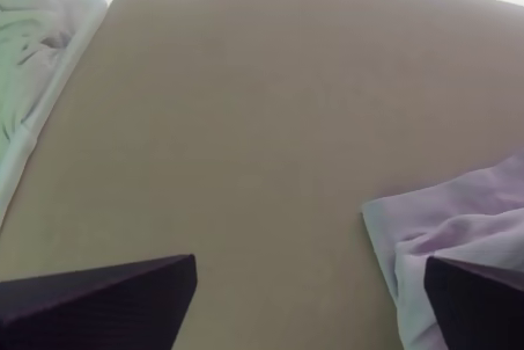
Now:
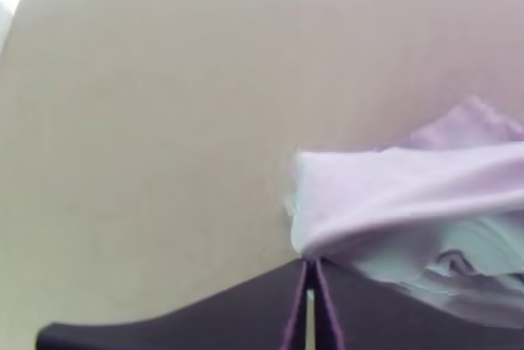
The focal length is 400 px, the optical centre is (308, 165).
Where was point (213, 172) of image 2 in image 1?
[295, 175]
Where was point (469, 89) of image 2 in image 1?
[516, 143]
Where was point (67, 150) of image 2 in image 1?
[152, 134]
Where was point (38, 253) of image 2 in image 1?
[102, 220]
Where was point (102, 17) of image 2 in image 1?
[200, 30]
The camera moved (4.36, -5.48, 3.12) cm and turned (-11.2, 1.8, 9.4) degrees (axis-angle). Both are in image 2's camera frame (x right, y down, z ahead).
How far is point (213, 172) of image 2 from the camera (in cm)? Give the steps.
Same point in image 1: (295, 175)
Lens distortion: small
With the camera's turn undone = (295, 175) rotated by (11.2, -1.8, -9.4) degrees = (278, 100)
Disparity in y = 100 - 172 = -72 px
Pixels from centre = 100 - 165 = -65 px
Depth = (focal length × move down - pixels from centre × move ahead) / disparity = (400 × (-5.48) - (-65) × 3.12) / (-72) = (-2192 - (-202.8)) / (-72) = -1989.2 / (-72) = 27.6 cm
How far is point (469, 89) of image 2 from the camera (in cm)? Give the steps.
Same point in image 1: (516, 143)
Lens distortion: too large to triangulate
Depth by eye ≈ 29.5 cm
